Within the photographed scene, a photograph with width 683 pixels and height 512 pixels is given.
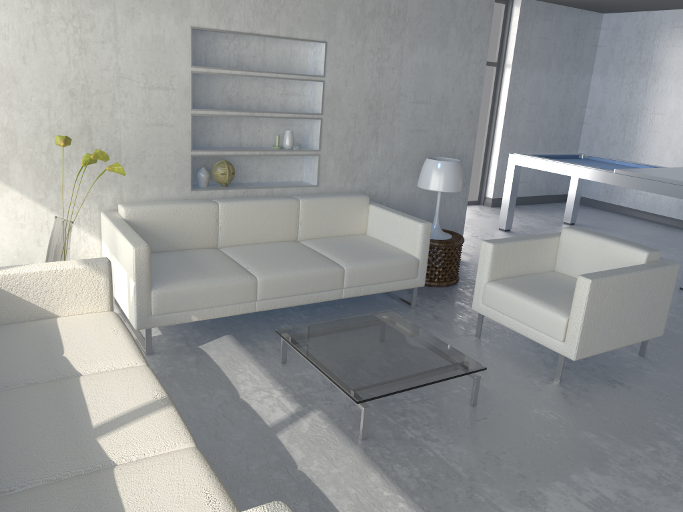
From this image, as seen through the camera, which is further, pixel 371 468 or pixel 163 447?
pixel 371 468

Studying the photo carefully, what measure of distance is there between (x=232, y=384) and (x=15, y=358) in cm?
99

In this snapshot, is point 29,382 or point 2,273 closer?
point 29,382

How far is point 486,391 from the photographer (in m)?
2.95

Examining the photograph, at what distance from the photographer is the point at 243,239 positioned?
3.80m

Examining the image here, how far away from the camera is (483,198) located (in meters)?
7.67

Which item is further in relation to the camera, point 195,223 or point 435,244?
point 435,244

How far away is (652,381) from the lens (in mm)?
3187

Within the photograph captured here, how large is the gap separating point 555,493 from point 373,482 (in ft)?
2.28

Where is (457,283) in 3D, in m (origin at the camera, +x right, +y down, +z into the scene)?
(0.90, 0.21, 4.56)

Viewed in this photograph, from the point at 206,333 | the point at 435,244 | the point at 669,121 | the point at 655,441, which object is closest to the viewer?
the point at 655,441

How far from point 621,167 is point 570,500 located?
4.60m

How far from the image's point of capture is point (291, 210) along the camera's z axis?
3.93 meters

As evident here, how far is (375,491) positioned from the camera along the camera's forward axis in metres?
2.17

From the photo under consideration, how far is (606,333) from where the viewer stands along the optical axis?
3075mm

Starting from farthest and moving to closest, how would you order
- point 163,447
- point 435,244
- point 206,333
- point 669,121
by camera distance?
point 669,121, point 435,244, point 206,333, point 163,447

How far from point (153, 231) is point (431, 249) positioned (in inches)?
77.6

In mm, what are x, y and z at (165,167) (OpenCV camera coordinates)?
(-1088, -549, 3648)

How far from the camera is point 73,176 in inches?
133

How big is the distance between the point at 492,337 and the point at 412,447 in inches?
52.7

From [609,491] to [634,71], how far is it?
6640 millimetres

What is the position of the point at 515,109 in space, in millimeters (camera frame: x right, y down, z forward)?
(2170, -1822, 7360)

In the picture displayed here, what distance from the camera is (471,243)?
18.9 ft
